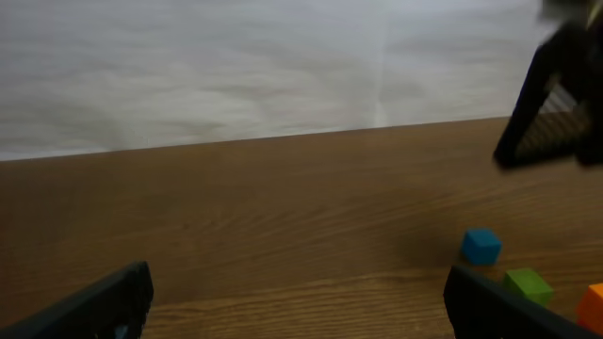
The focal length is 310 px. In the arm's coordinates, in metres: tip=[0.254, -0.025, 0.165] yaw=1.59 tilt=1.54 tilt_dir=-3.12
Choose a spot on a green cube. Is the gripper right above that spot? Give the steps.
Green cube: at (528, 282)
Where the gripper would land: below the picture
Offset right in the picture ≈ 0.194 m
Offset up in the picture ≈ 0.134 m
Picture right, in the arm's axes = (cos(yaw), sin(yaw)) = (cos(1.59), sin(1.59)) = (-0.019, 1.000)
Picture up, in the arm's axes = (-sin(yaw), cos(yaw)) = (-1.000, -0.019)
Move = offset right × picture right + offset up × picture up = 0.194 × (-0.019, 1.000) + 0.134 × (-1.000, -0.019) = (-0.138, 0.191) m
Target = tip + move = (0.254, -0.025) + (-0.138, 0.191) = (0.116, 0.166) m
Distance to move = √((-0.138)² + 0.191²) = 0.236 m
Lined up (within 0.02 m)? 0.236 ≥ 0.02, so no
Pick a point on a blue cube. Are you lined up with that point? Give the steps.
Blue cube: at (481, 246)
Where the gripper would land: below the picture
Offset right in the picture ≈ 0.176 m
Offset up in the picture ≈ 0.181 m
Picture right, in the arm's axes = (cos(yaw), sin(yaw)) = (cos(1.59), sin(1.59)) = (-0.019, 1.000)
Picture up, in the arm's axes = (-sin(yaw), cos(yaw)) = (-1.000, -0.019)
Move = offset right × picture right + offset up × picture up = 0.176 × (-0.019, 1.000) + 0.181 × (-1.000, -0.019) = (-0.184, 0.173) m
Target = tip + move = (0.254, -0.025) + (-0.184, 0.173) = (0.070, 0.148) m
Distance to move = √((-0.184)² + 0.173²) = 0.253 m
Lined up (within 0.02 m)? 0.253 ≥ 0.02, so no
